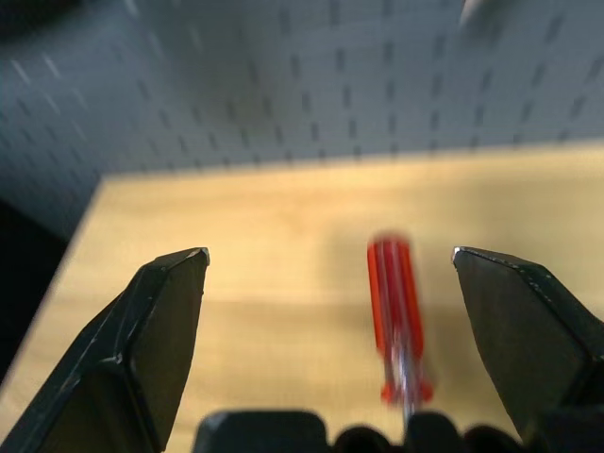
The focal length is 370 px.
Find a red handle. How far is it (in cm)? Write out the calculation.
Location: (396, 312)
Edge pixels: (373, 329), (421, 323)
Apparent size = sqrt((421 - 373)**2 + (329 - 323)**2) = 48 px
Physical size ~ 2.3 cm
Distance from the camera = focal length * physical size / apparent size = 370 * 2.3 / 48 = 17.7 cm
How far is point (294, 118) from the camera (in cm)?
24.6
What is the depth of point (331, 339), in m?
0.202
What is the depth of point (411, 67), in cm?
19.8
